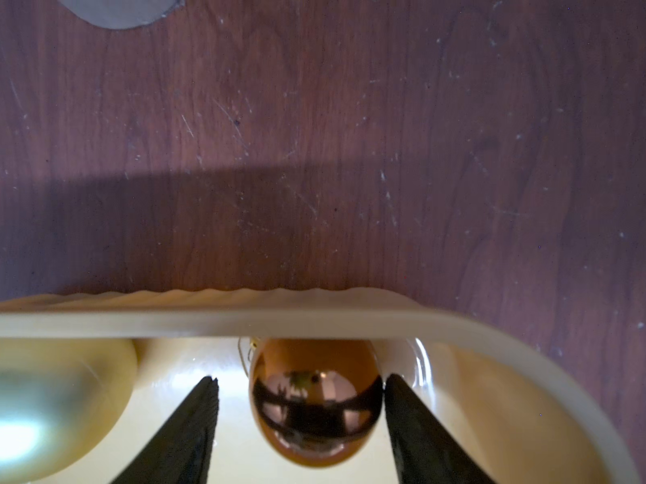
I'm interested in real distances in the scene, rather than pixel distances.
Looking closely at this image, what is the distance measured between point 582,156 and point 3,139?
0.259 m

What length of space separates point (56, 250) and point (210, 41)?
0.118 metres

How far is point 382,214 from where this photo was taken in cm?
12.0

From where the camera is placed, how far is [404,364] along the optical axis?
12.6 cm

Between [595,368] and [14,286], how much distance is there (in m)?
0.271

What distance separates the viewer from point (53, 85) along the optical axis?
11.6cm

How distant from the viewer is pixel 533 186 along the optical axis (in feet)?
0.389

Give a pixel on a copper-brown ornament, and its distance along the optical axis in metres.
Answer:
(316,402), 0.077 metres

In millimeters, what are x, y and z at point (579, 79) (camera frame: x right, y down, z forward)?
(101, -60, 115)

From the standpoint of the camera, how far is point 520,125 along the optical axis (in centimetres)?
11.6

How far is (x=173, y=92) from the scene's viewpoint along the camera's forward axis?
11.6 centimetres

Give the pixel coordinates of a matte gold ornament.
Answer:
[29,406]

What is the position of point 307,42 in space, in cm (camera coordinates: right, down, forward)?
(-0.7, -7.9, 11.4)

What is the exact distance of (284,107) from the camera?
11.7cm

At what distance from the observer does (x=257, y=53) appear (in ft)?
0.377

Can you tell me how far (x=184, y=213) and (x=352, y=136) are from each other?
0.270ft

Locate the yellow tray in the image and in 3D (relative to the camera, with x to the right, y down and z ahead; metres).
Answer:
(221,325), at (-0.023, 0.018, 0.060)
